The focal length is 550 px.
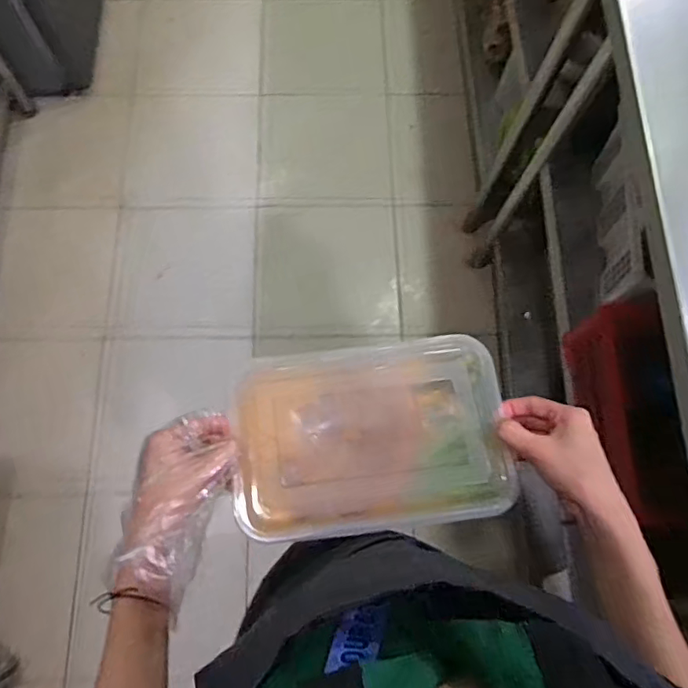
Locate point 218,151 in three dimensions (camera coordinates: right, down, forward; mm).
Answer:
(-468, -715, 2021)

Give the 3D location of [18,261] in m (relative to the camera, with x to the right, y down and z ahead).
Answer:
(-0.894, -0.225, 1.480)

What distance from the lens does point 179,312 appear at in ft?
5.253

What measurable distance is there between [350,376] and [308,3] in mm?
1921

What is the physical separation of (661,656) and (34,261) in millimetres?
1586

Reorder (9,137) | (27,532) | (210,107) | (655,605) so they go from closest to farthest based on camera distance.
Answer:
(655,605) → (27,532) → (9,137) → (210,107)

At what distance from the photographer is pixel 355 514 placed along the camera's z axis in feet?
1.577

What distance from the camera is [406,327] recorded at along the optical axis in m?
1.558

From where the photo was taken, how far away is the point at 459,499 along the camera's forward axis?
0.487m

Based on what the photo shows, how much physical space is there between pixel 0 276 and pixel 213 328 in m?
0.604

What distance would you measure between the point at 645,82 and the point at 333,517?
70.2cm

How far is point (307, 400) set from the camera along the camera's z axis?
0.505 m

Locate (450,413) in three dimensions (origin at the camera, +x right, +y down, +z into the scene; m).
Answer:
(0.098, 0.064, 0.523)

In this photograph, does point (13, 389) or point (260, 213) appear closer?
point (13, 389)

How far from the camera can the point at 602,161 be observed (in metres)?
1.026

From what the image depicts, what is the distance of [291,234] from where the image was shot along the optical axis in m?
1.712

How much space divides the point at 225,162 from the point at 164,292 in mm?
691

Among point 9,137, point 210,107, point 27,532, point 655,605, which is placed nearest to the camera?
point 655,605

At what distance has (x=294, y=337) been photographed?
150.4 cm

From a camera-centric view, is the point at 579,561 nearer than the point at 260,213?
Yes

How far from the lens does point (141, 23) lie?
177.1 cm

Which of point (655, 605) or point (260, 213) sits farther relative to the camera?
point (260, 213)

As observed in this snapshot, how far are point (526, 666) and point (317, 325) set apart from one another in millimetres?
1390
